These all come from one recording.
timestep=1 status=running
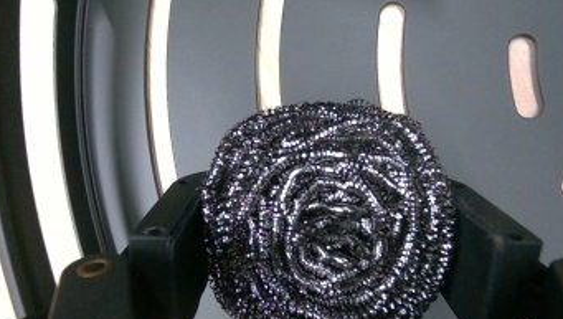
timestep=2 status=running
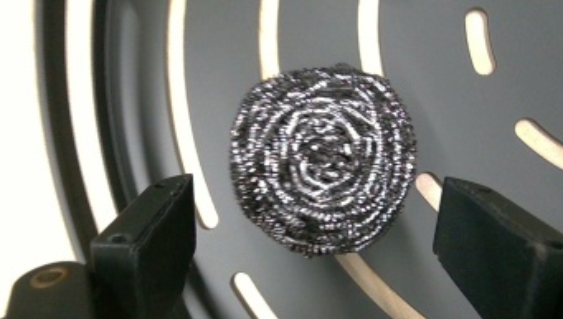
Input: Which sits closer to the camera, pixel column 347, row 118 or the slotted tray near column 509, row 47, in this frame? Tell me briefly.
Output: Pixel column 347, row 118 is the nearer one.
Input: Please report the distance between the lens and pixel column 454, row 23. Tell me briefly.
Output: Looks like 14.0 centimeters.
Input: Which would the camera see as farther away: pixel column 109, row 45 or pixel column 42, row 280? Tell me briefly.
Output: Pixel column 109, row 45 is deeper.
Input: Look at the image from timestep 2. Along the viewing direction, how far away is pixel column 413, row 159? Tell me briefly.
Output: Depth: 10.5 centimeters.
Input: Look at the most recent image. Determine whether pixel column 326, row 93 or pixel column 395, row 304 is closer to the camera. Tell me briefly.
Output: Pixel column 326, row 93 is nearer the lens.
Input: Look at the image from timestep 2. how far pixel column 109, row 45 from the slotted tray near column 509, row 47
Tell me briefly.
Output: 16.2 centimeters
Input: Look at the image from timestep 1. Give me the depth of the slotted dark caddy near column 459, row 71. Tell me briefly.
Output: Somewhere near 11.7 centimeters.
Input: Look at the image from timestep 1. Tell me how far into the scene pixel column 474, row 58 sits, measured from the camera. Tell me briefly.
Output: I'd estimate 11.6 centimeters.
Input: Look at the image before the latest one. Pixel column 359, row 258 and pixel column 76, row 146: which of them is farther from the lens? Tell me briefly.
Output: Farther: pixel column 76, row 146
